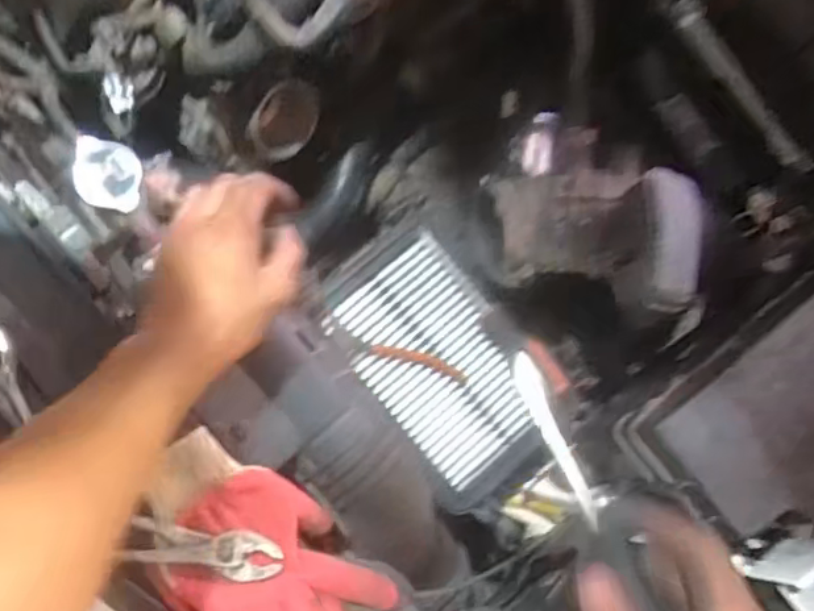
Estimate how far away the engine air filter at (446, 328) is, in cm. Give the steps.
Opposite edges: (361, 250), (527, 481)
Actual size ≈ 26.2 cm
Apparent size = √((527 - 361)² + (481 - 250)²) = 284 px
Focal length ≈ 770 px
Depth = focal length × actual size / apparent size = 770 × 26.2 / 284 = 71.0 cm
